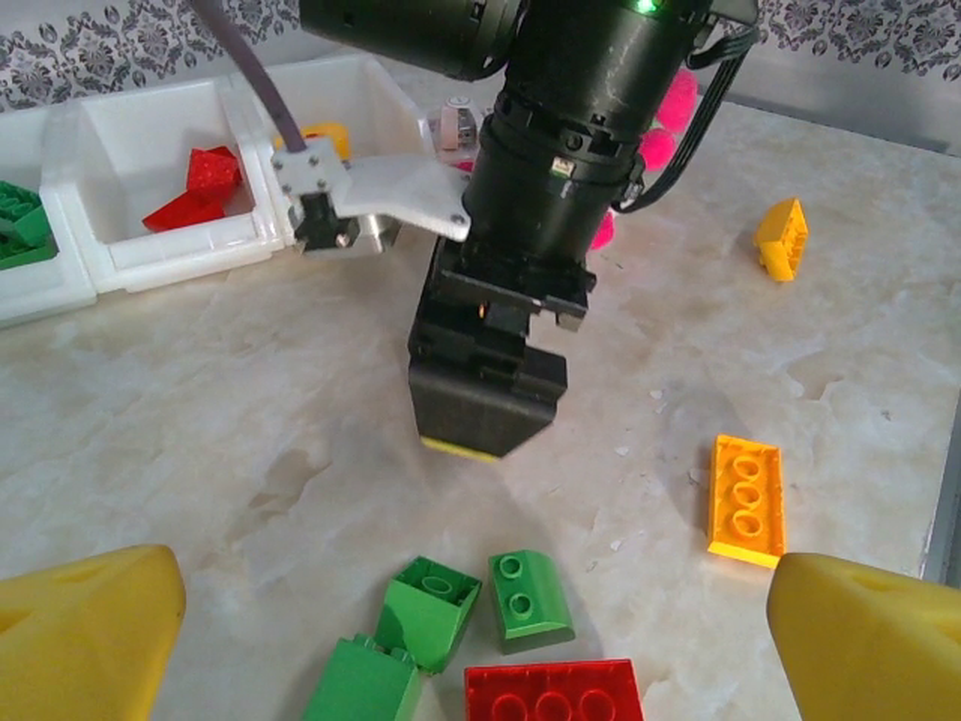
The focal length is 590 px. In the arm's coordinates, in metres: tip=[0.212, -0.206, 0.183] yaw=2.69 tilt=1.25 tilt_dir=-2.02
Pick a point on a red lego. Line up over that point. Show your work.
Red lego: pixel (586, 690)
Going straight down, the gripper lands: below the image
Gap right in the image ≈ 0.041 m
Gap up in the image ≈ 0.029 m
Image right, in the arm's axes = (cos(yaw), sin(yaw)) = (cos(2.69), sin(2.69)) = (-0.900, 0.436)
Image up, in the arm's axes = (-sin(yaw), cos(yaw)) = (-0.436, -0.900)
Move = gap right · image right + gap up · image up = 0.041 · (-0.900, 0.436) + 0.029 · (-0.436, -0.900) = (-0.050, -0.008) m
Target = tip + move = (0.212, -0.206) + (-0.050, -0.008) = (0.162, -0.214) m
Distance to move = √((-0.050)² + (-0.008)²) = 0.051 m
Already lined up (within 0.02 m)? 0.051 ≥ 0.02, so no
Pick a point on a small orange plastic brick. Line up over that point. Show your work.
Small orange plastic brick: pixel (745, 524)
Going straight down, the gripper lands: below the image
Gap right in the image ≈ 0.126 m
Gap up in the image ≈ 0.104 m
Image right, in the arm's axes = (cos(yaw), sin(yaw)) = (cos(2.69), sin(2.69)) = (-0.900, 0.436)
Image up, in the arm's axes = (-sin(yaw), cos(yaw)) = (-0.436, -0.900)
Move = gap right · image right + gap up · image up = 0.126 · (-0.900, 0.436) + 0.104 · (-0.436, -0.900) = (-0.159, -0.039) m
Target = tip + move = (0.212, -0.206) + (-0.159, -0.039) = (0.053, -0.245) m
Distance to move = √((-0.159)² + (-0.039)²) = 0.164 m
Already lined up (within 0.02 m)? 0.164 ≥ 0.02, so no
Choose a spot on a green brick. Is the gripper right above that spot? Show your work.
Green brick: pixel (428, 601)
Going straight down, the gripper lands: below the image
Gap right in the image ≈ -0.019 m
Gap up in the image ≈ 0.057 m
Image right, in the arm's axes = (cos(yaw), sin(yaw)) = (cos(2.69), sin(2.69)) = (-0.900, 0.436)
Image up, in the arm's axes = (-sin(yaw), cos(yaw)) = (-0.436, -0.900)
Move = gap right · image right + gap up · image up = -0.019 · (-0.900, 0.436) + 0.057 · (-0.436, -0.900) = (-0.008, -0.060) m
Target = tip + move = (0.212, -0.206) + (-0.008, -0.060) = (0.204, -0.266) m
Distance to move = √((-0.008)² + (-0.060)²) = 0.061 m
Lined up (within 0.02 m)? 0.061 ≥ 0.02, so no
